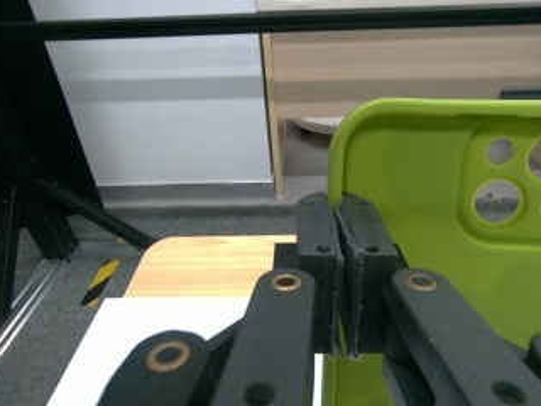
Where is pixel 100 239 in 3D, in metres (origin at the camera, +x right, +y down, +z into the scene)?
(-0.643, 0.138, 1.432)

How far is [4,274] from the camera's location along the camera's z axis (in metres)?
1.11

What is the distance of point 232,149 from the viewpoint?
1400 millimetres

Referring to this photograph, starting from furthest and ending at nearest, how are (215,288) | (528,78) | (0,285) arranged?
(528,78) → (0,285) → (215,288)

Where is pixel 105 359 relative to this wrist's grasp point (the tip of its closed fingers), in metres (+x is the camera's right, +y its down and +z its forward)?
(-0.132, 0.103, 0.150)

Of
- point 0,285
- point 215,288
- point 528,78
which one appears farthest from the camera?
point 528,78

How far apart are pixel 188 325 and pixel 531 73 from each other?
1417 mm

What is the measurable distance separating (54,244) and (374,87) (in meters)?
1.24

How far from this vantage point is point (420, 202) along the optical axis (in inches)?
3.85

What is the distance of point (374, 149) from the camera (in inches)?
3.73

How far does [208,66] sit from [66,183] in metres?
0.62

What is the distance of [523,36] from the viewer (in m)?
1.12

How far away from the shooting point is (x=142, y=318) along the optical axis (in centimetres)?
28.7

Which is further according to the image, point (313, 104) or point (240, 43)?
point (313, 104)

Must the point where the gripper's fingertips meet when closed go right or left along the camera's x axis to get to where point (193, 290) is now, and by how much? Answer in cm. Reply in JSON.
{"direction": "left", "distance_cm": 8.6}

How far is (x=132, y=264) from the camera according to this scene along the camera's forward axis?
131.6 centimetres

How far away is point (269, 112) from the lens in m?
1.31

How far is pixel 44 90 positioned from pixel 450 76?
1.27 m

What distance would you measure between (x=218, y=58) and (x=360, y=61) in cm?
47.2

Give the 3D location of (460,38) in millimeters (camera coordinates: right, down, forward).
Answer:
(617, -535, 1139)

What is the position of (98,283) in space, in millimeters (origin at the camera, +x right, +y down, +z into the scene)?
(-571, 269, 1260)

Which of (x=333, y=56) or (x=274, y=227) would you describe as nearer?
(x=333, y=56)

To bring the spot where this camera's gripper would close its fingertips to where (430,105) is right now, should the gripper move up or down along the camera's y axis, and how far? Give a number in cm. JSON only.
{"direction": "up", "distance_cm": 3.0}

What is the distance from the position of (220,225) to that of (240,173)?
222mm

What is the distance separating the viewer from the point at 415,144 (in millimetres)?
93

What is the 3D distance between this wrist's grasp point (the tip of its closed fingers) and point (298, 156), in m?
1.69

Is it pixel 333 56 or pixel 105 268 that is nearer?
pixel 333 56
